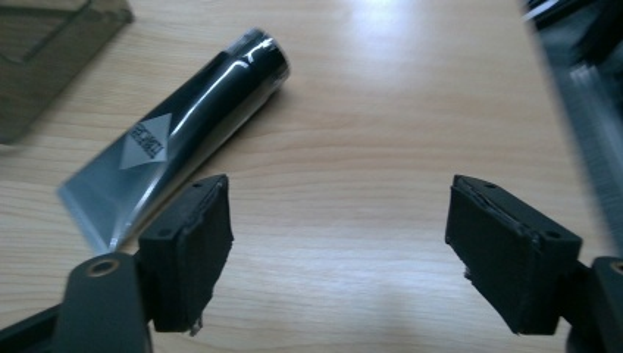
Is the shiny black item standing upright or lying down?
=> Lying down
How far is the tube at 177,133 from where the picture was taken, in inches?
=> ~6.6 in.
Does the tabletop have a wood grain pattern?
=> Yes, the tabletop has a light wood grain pattern.
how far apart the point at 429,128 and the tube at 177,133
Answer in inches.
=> ~5.7 in.
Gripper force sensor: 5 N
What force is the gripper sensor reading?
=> The gripper force sensor reads 5 N.
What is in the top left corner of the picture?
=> It is part of a brownish, box-like container.
